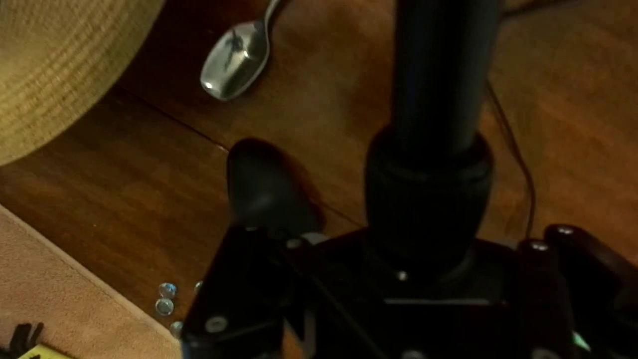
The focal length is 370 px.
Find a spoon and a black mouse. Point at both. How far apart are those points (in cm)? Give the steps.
Spoon: pixel (235, 59), depth ~ 27.1 cm
Black mouse: pixel (266, 185), depth ~ 28.1 cm
Gap across the image ~ 9.6 cm
Depth gap = 28.1 - 27.1 = 1.0 cm
Total distance = sqrt(gap across the image**2 + depth gap**2) = sqrt(9.6**2 + 1.0**2) = 9.7 cm
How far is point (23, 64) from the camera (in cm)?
18.7
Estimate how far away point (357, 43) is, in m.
0.268
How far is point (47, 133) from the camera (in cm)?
19.7
